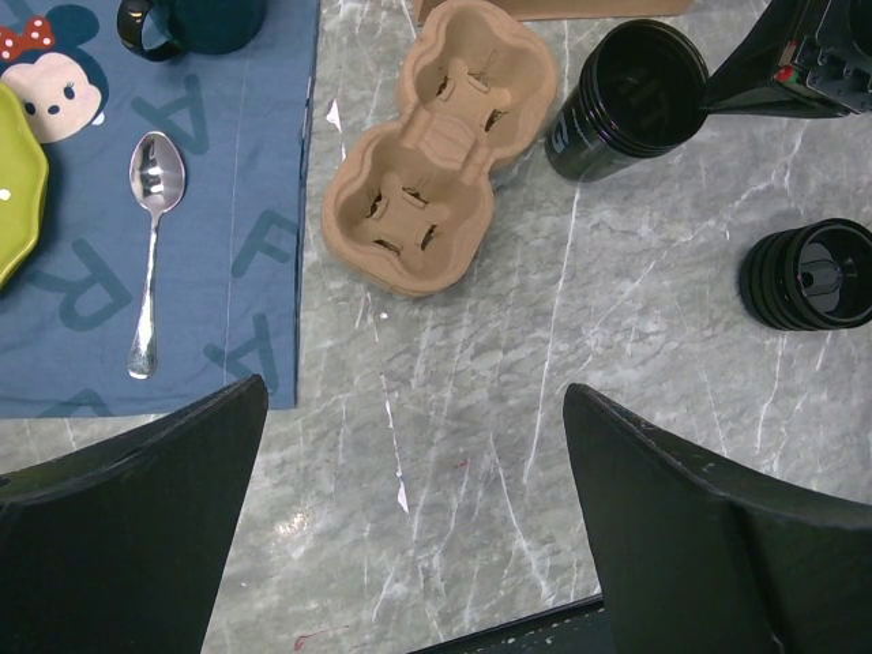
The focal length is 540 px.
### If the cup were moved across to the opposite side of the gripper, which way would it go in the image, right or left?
Left

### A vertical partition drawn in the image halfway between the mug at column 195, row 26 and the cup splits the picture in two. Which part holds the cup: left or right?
Right

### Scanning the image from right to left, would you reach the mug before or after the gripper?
After

